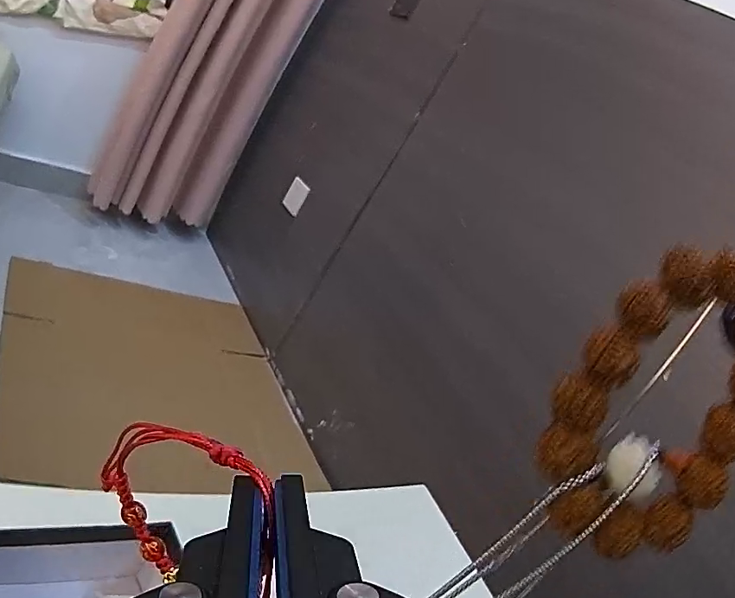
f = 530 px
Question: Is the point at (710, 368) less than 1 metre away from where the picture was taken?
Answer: yes

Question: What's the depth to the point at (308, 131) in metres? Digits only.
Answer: 1.46

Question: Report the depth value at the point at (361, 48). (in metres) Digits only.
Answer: 1.35

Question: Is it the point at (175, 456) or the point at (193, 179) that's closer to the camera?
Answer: point at (175, 456)

